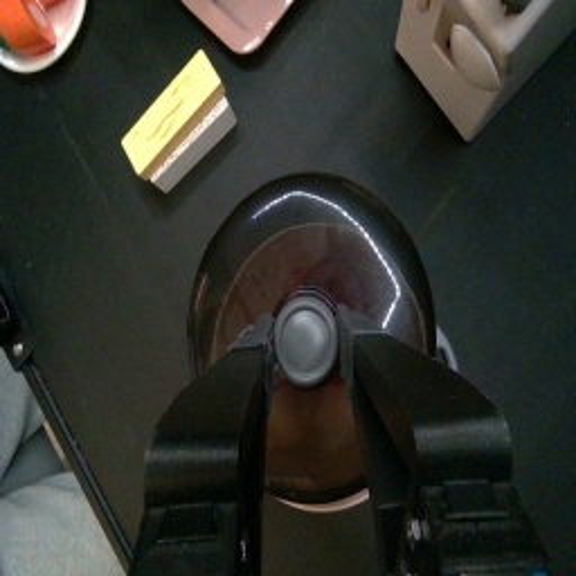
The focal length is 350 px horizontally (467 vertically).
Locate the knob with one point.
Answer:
(307,340)

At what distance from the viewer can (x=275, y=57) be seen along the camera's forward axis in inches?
11.23

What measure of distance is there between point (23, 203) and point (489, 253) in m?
0.384

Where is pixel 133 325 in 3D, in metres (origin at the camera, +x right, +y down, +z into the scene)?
(-0.125, 0.023, 0.282)

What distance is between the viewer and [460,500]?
0.070 meters

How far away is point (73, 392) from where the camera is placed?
28.5 cm

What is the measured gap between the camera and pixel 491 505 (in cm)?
6.9

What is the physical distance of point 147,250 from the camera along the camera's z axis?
0.287 meters

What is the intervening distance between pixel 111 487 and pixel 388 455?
0.247 metres

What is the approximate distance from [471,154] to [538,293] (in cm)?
8.5

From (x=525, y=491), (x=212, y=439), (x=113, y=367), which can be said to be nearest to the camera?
(x=212, y=439)

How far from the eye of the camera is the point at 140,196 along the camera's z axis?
0.961ft

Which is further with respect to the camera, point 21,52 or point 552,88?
point 21,52

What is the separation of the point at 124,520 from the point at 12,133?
0.277 m

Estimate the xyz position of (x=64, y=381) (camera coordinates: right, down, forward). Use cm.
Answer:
(-18.6, 5.9, 28.8)

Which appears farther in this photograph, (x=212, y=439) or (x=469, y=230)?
(x=469, y=230)

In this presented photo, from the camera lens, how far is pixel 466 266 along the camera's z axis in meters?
0.243

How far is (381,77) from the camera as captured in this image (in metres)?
0.268

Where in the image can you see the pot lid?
[311, 273]
